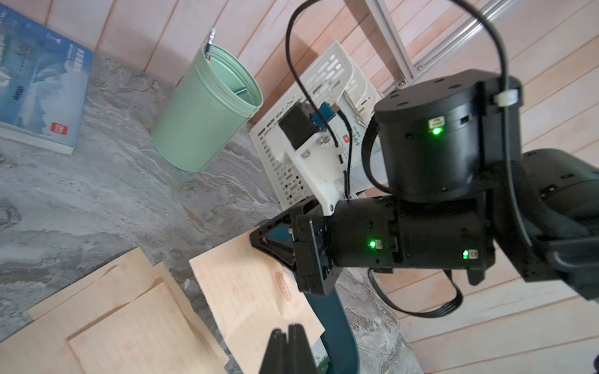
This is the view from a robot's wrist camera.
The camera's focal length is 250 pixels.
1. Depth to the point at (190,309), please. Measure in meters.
Approx. 0.287 m
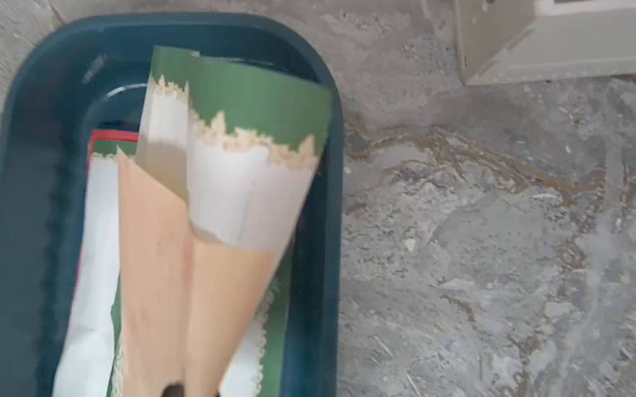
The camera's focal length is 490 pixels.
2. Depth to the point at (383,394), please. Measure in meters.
Approx. 0.274 m
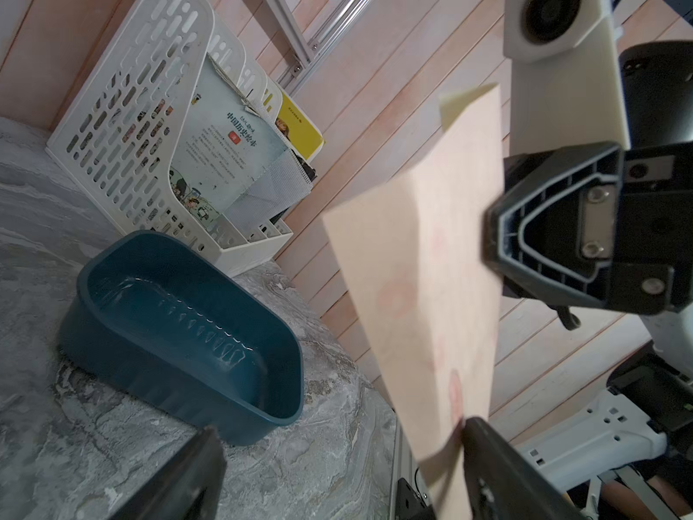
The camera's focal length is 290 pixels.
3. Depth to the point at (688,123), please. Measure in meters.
Approx. 0.157 m
